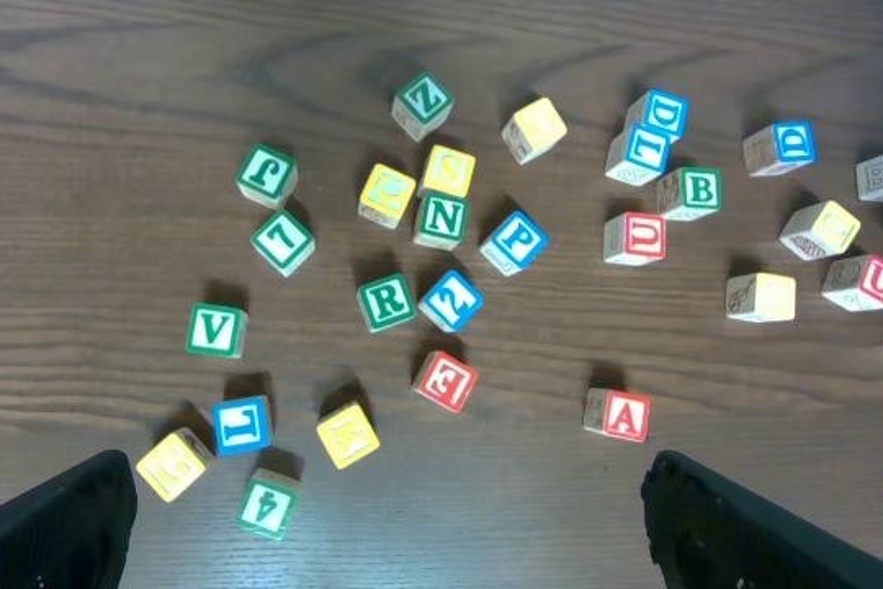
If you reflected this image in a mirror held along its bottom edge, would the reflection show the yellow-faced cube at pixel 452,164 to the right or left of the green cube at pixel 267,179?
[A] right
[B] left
A
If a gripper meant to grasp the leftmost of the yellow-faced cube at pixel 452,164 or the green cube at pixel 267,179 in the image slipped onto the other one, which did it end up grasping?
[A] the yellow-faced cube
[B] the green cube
A
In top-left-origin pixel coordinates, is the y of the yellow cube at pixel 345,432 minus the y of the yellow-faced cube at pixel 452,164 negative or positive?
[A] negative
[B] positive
B
